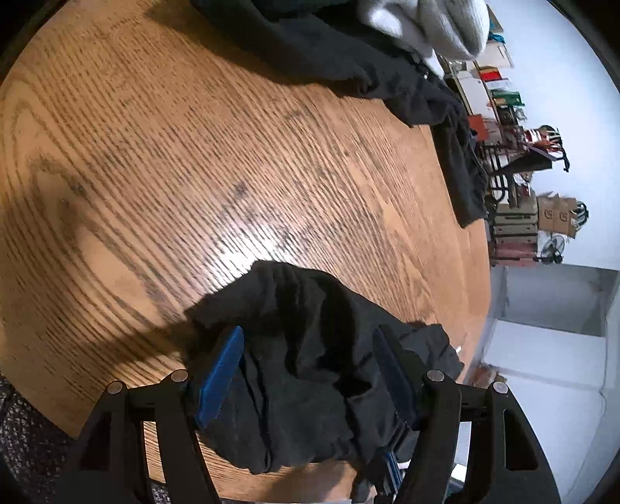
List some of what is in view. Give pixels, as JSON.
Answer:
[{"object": "black garment", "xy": [310, 341]}]

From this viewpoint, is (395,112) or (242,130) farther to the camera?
(395,112)

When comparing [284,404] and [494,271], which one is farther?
[494,271]

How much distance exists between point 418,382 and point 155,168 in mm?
151

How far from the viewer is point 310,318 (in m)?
0.15

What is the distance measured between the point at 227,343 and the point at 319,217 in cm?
10.7

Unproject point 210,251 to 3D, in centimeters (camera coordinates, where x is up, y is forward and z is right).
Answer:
(0.6, 12.2, -5.3)

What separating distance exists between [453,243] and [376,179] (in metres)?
0.23

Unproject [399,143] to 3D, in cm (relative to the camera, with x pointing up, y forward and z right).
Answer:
(13.3, 22.6, 10.0)

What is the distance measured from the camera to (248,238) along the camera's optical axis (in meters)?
0.14

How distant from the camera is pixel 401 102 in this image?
203mm

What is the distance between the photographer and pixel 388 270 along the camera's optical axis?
0.736 ft

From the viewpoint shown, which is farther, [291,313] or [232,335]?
[291,313]

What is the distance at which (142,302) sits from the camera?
99 mm

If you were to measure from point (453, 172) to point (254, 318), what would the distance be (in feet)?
1.12

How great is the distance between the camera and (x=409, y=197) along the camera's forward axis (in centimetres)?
24.0

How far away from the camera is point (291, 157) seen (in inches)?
5.82

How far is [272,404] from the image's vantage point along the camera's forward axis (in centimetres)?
13.7
